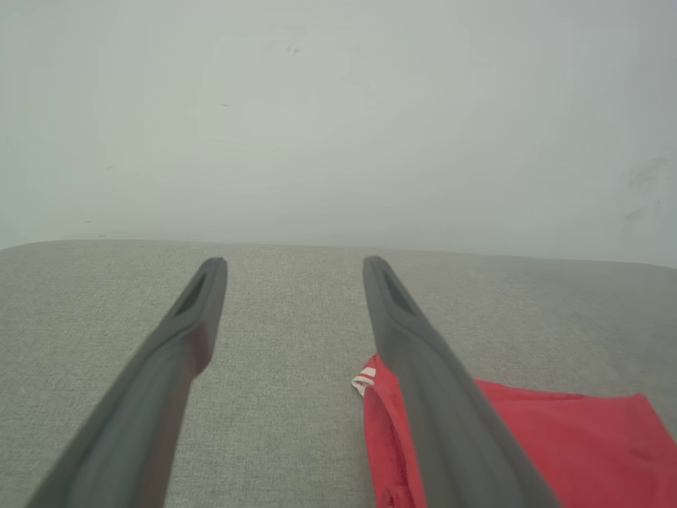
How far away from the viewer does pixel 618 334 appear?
0.375 meters

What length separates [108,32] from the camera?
0.477 m

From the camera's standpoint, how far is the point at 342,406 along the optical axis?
255mm

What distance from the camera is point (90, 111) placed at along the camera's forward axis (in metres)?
0.527

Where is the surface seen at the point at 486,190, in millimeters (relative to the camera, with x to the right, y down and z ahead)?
(287, -124, 689)

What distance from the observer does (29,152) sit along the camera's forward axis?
54.4 centimetres

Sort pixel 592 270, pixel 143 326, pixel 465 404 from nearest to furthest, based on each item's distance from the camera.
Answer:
pixel 465 404 < pixel 143 326 < pixel 592 270

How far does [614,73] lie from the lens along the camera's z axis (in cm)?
61.3

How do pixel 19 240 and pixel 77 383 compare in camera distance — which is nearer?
pixel 77 383

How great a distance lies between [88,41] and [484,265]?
68.0 centimetres

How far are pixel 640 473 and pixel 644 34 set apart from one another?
715 millimetres

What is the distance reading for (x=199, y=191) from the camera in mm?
616

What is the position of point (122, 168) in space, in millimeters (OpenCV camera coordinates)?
(-389, -155, 579)

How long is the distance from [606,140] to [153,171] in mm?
848

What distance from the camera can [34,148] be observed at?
0.542m

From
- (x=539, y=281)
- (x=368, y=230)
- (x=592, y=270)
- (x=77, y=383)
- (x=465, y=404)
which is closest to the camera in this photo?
(x=465, y=404)

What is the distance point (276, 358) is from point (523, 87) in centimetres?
61.5

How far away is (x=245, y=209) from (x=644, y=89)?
2.509ft

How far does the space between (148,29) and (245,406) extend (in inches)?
22.04

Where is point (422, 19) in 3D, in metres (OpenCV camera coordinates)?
(0.131, -0.368, 0.530)

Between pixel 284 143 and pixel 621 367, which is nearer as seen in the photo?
pixel 621 367

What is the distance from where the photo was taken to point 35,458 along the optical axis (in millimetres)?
188
